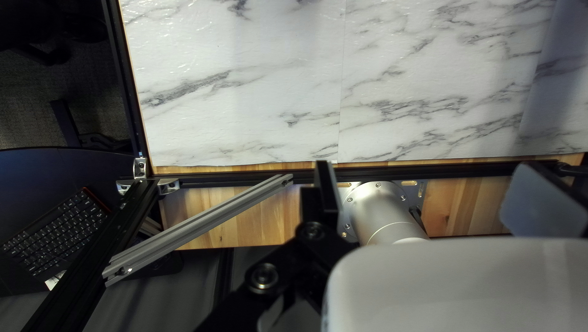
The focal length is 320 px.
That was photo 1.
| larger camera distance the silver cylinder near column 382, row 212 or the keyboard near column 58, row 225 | keyboard |
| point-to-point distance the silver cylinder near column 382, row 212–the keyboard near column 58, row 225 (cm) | 73.5 |
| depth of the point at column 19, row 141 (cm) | 140.2 |
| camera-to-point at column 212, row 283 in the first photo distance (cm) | 99.2 |
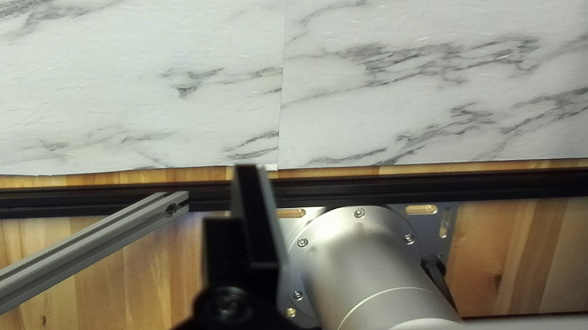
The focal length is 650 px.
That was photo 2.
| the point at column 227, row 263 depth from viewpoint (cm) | 12.0 |
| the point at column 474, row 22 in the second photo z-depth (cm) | 54.7 |
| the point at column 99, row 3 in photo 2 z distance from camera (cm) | 46.8 |
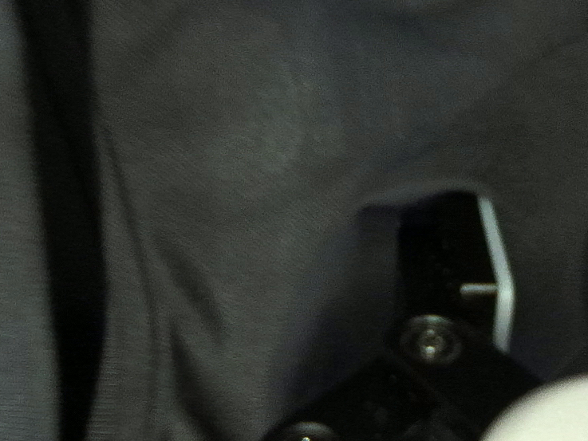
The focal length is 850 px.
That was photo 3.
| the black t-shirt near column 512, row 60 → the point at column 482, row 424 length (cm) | 10.9 |
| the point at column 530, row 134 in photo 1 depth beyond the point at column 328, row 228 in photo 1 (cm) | 45.2 |
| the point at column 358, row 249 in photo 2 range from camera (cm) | 52.7 |
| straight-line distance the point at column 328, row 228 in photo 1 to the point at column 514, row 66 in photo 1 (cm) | 55.5 |
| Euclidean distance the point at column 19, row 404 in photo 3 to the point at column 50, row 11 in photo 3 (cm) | 7.5 |
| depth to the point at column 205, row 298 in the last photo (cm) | 18.3 |
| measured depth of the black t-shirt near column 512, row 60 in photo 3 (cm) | 17.9 |
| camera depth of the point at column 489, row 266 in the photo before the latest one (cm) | 65.1 |
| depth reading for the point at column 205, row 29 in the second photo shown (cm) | 49.6 |
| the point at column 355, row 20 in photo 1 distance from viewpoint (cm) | 46.1 |
